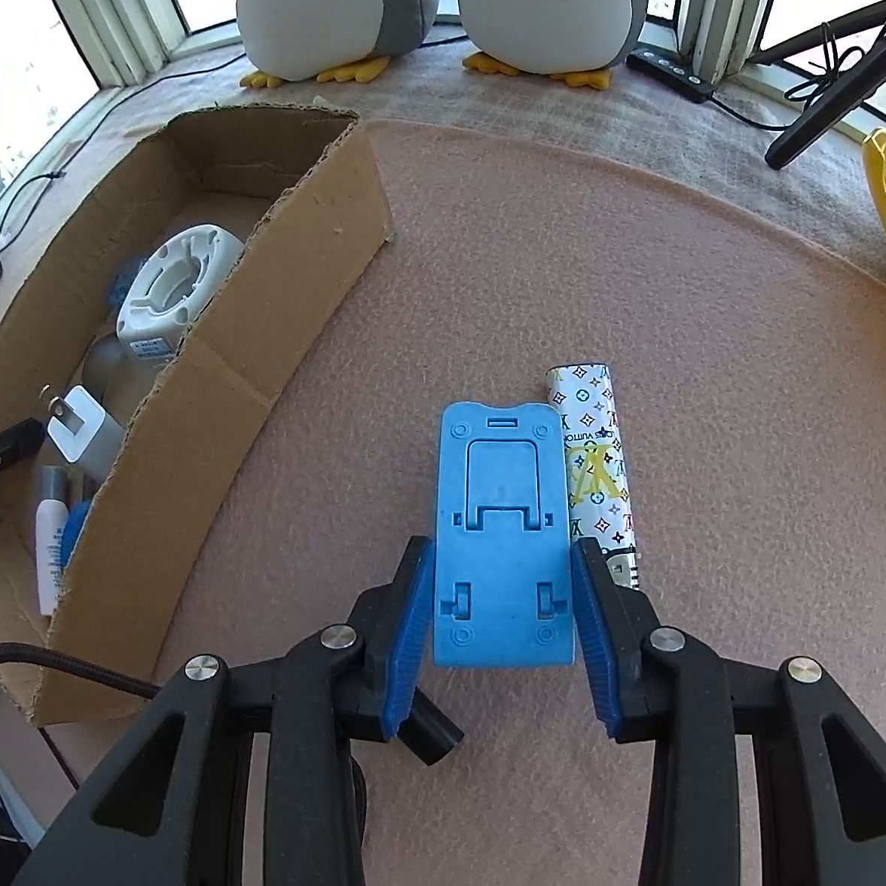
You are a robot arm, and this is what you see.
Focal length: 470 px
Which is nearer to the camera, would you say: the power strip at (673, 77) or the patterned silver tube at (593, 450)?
The patterned silver tube is closest.

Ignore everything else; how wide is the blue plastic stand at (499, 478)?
Somewhere near 0.035 m.

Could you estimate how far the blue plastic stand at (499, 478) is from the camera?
That's 0.126 m.

